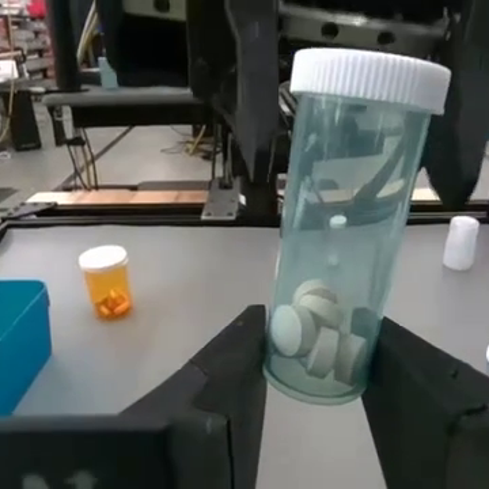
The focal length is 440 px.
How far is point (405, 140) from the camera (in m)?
0.08
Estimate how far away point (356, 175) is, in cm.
7.7
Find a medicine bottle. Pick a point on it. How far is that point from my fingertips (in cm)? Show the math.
Where the fingertips would meet: pixel (313, 325), depth ≈ 11.0 cm
Medicine bottle: pixel (344, 232), depth ≈ 8.0 cm
Ahead = object depth − fingertip depth = 8.0 − 11.0 = -3.0 cm
Right of the fingertips ≈ 0.3 cm
Down from the fingertips ≈ -2.2 cm
Total distance = √(ahead² + right² + down²) = √((-3.0)² + 0.3² + (-2.2)²) = 3.7 cm
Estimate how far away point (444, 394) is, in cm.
6.4
